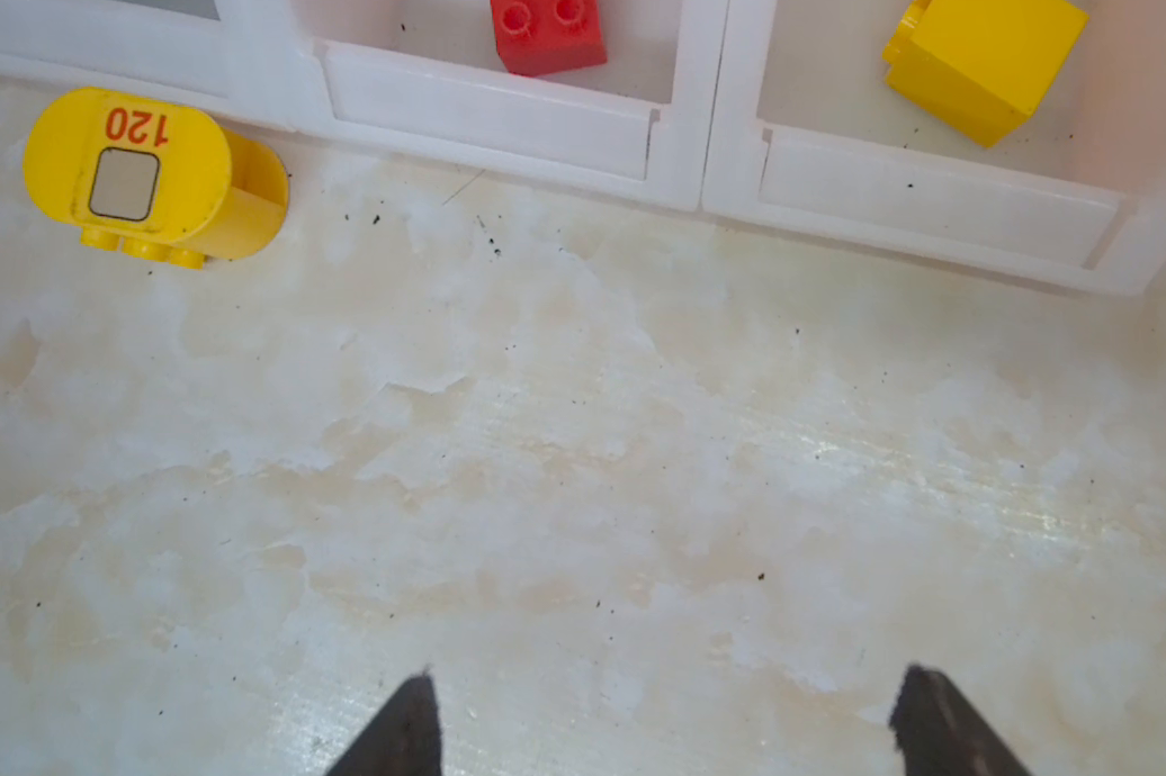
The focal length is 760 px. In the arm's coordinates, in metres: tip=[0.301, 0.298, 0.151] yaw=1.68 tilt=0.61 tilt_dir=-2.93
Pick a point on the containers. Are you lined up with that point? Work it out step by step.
Containers: at (492, 120)
Spot straight below the gripper: (692, 530)
Error right in the image ≈ -0.052 m
Error up in the image ≈ 0.107 m
Image right, in the arm's axes = (cos(yaw), sin(yaw)) = (cos(1.68), sin(1.68)) = (-0.109, 0.994)
Image up, in the arm's axes = (-sin(yaw), cos(yaw)) = (-0.994, -0.109)
Move = error right × image right + error up × image up = -0.052 × (-0.109, 0.994) + 0.107 × (-0.994, -0.109) = (-0.101, -0.063) m
New position = tip + move = (0.301, 0.298) + (-0.101, -0.063) = (0.200, 0.235) m
Distance to move = √((-0.101)² + (-0.063)²) = 0.119 m
Lined up (within 0.02 m)? 0.119 ≥ 0.02, so no
